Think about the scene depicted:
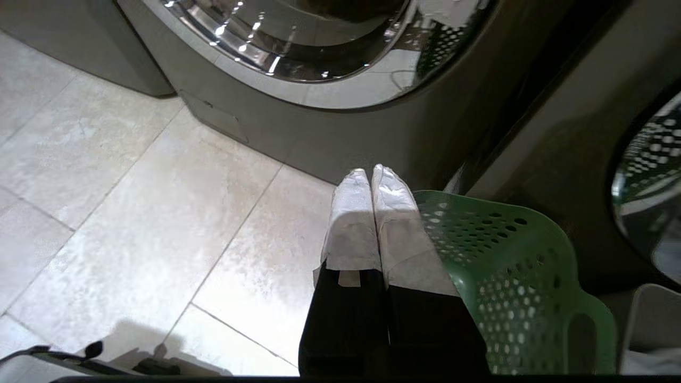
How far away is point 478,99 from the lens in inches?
17.15

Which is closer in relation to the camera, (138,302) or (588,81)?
(588,81)

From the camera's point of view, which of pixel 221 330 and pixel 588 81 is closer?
pixel 588 81

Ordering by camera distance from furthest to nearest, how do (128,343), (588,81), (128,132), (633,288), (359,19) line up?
(128,132), (128,343), (633,288), (359,19), (588,81)

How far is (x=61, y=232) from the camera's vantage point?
0.825 meters

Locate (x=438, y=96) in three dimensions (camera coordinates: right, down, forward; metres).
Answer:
(0.128, -0.128, 0.453)

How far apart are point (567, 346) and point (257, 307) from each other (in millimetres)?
586

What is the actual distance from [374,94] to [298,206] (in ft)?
1.447

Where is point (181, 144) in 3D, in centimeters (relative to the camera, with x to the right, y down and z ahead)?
(-43.7, -13.3, 93.4)

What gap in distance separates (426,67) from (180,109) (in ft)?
2.643

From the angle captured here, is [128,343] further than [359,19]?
Yes

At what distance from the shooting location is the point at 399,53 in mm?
411

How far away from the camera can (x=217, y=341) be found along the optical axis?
0.737 m

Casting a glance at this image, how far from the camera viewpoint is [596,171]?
15.93 inches

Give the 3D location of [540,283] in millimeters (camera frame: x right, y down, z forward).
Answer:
(323, 148, 554)

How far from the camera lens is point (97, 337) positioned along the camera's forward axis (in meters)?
0.734

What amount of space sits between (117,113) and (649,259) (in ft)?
3.978

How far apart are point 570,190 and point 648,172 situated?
106mm

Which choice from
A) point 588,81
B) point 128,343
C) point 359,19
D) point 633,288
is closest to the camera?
point 588,81

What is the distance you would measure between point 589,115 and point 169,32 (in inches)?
25.56

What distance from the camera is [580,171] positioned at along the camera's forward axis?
418mm

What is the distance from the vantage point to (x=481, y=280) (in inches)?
29.37

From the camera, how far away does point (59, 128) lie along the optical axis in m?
0.942
